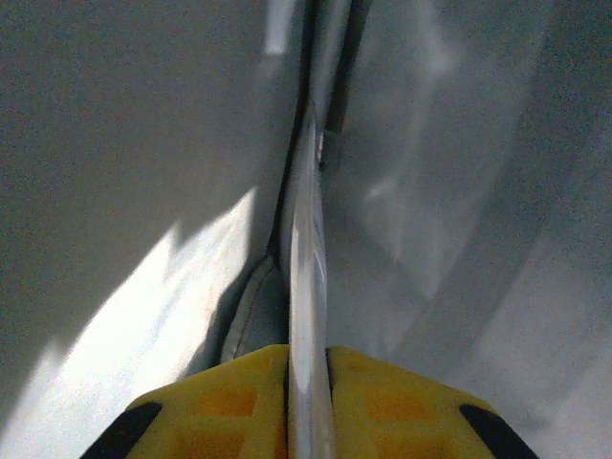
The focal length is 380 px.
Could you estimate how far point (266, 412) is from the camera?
62mm

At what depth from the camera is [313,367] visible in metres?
0.07

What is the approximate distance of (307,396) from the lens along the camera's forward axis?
0.06 metres

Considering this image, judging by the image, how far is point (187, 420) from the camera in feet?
0.20

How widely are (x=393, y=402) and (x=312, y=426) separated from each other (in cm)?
1.9

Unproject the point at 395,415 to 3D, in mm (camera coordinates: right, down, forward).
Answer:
(17, 35, 70)

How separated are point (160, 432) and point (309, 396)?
0.02 m

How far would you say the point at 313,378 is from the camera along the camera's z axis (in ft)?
0.22

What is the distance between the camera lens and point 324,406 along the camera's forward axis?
2.47 inches

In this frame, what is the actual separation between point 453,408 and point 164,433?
0.05 metres

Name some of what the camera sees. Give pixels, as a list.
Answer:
- thin pale packet [308,268]

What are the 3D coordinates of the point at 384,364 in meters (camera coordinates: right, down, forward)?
(0.017, 0.029, 0.079)

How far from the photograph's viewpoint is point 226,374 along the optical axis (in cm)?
7.5

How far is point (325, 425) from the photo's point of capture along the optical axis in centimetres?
6.1

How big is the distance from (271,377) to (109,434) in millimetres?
29
